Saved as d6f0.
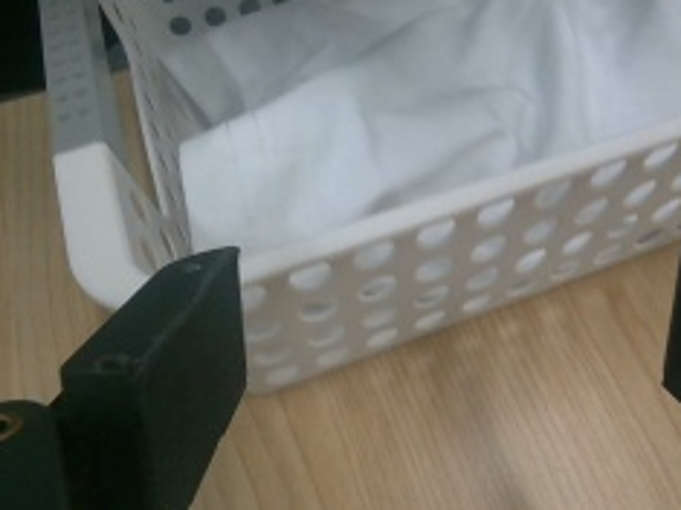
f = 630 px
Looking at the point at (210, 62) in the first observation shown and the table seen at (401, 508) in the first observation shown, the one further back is the point at (210, 62) in the first observation shown.
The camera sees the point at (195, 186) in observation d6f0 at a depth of 16.3 cm.
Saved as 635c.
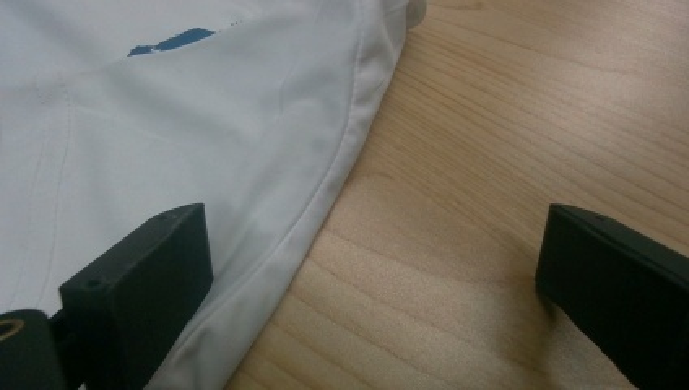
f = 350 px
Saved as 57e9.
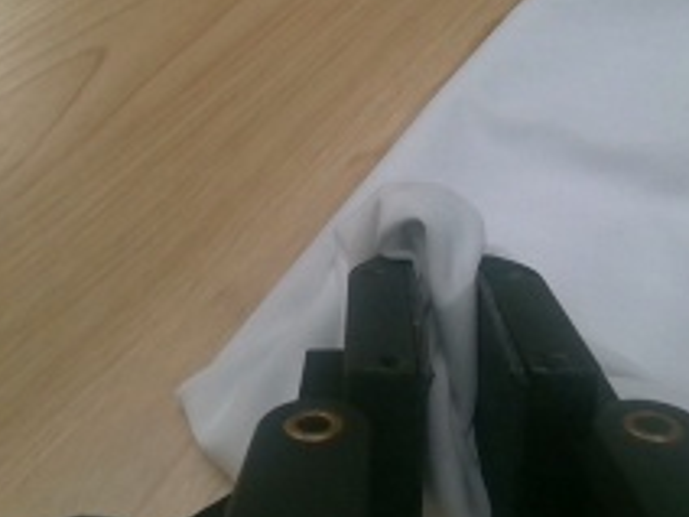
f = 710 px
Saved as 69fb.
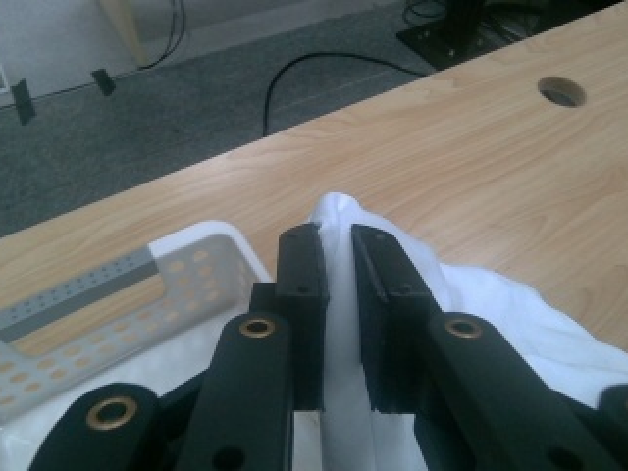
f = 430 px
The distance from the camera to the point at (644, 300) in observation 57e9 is 10.8 cm.
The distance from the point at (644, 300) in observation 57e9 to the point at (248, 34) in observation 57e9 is 10.0 cm.
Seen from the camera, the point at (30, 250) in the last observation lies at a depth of 29.9 cm.
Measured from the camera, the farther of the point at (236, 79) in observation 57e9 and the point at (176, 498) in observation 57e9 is the point at (236, 79) in observation 57e9.
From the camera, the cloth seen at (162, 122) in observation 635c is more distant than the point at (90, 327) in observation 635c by 6.5 cm.
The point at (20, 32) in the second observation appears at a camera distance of 14.6 cm.
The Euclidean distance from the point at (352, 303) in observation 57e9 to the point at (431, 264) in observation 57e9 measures 1.5 cm.
